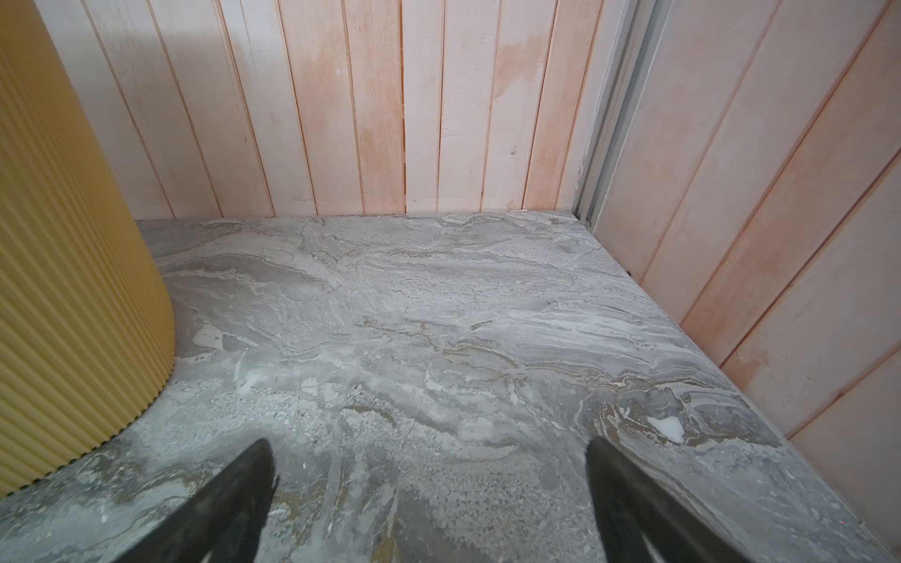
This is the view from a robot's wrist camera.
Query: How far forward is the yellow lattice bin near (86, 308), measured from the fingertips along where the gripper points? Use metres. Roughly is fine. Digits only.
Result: 0.09
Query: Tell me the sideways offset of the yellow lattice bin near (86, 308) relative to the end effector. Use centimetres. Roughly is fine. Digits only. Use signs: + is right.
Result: -19
